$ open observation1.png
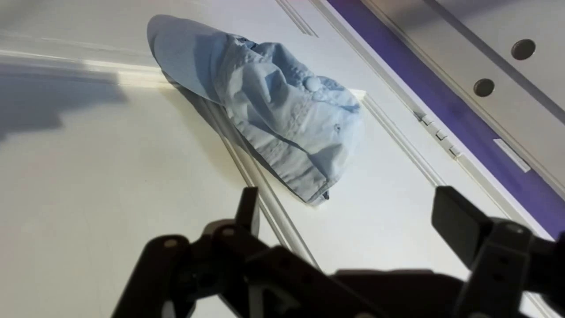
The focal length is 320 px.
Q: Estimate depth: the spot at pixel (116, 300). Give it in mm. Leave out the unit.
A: 206
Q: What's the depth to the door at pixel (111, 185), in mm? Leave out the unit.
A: 253
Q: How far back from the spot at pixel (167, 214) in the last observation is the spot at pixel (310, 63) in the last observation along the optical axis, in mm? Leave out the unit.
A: 337
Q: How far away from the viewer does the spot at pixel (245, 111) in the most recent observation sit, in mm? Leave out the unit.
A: 304
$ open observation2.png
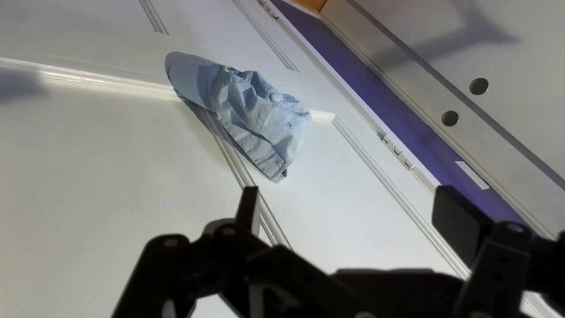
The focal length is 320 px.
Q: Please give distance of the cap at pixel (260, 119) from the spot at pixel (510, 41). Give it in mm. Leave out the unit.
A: 1059
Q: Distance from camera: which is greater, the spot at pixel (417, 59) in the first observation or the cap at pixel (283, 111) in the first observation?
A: spot at pixel (417, 59) in the first observation
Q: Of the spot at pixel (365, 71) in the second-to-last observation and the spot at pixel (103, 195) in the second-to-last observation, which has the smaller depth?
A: spot at pixel (103, 195) in the second-to-last observation
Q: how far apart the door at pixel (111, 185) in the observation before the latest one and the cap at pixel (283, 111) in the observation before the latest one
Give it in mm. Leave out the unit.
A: 152
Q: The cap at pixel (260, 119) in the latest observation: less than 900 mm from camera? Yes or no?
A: yes
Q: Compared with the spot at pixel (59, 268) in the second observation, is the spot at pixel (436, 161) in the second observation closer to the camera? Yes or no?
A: no
